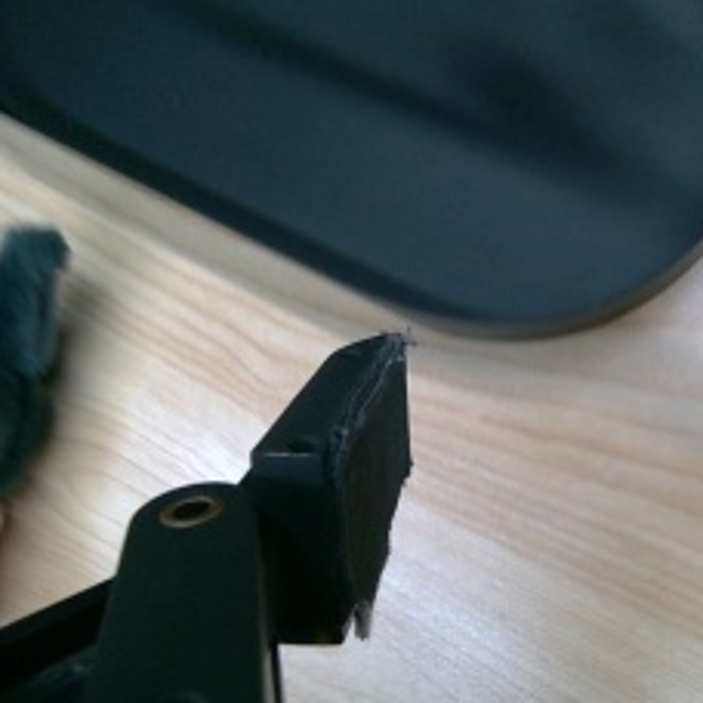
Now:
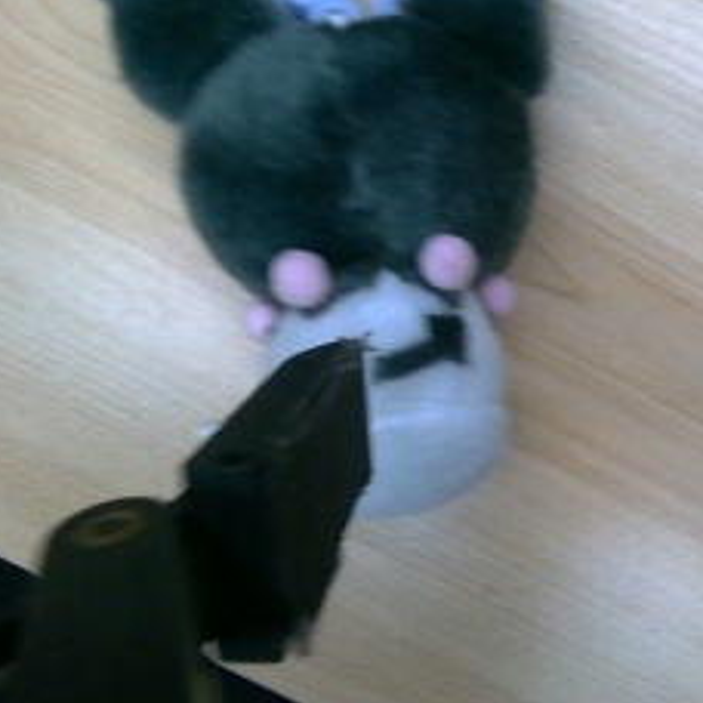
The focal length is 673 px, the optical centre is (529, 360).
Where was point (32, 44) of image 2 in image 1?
[56, 518]
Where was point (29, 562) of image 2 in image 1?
out of view
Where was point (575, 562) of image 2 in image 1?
out of view
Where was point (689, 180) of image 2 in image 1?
[577, 631]
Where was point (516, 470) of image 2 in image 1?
out of view
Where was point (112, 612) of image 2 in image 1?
on the gripper
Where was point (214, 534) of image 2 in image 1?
on the gripper
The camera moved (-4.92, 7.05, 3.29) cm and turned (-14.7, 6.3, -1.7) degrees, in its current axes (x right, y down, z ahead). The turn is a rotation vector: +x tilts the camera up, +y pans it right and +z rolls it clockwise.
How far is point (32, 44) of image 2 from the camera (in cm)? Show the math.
Match in image 1: (56, 518)
Lens distortion: small
Corrected for the turn = (56, 518) rotated by (14.7, -6.3, 1.7) degrees = (-52, 332)
Shift in y = 332 − 44 = 288 px
Pixels from centre = 332 − 360 = -28 px
Depth = (focal length × move down − pixels from centre × move ahead) / shift = (673 × 7.05 − (-28) × 3.29) / 288 = (4744.65 − (-92.12)) / 288 = 4836.77 / 288 = 16.8 cm
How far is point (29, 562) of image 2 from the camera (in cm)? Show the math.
Match in image 1: out of view, so can't triangulate
Estimated depth ≈ 17.8 cm
